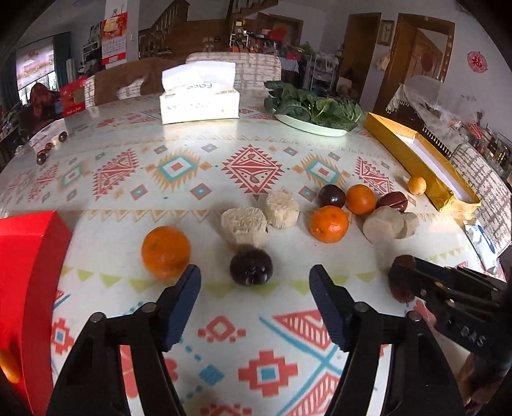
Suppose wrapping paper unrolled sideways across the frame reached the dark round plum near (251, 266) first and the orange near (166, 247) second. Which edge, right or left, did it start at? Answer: Right
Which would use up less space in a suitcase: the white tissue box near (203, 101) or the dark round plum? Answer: The dark round plum
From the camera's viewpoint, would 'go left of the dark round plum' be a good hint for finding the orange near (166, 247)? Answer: Yes
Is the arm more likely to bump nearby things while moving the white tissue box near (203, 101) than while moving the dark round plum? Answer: Yes
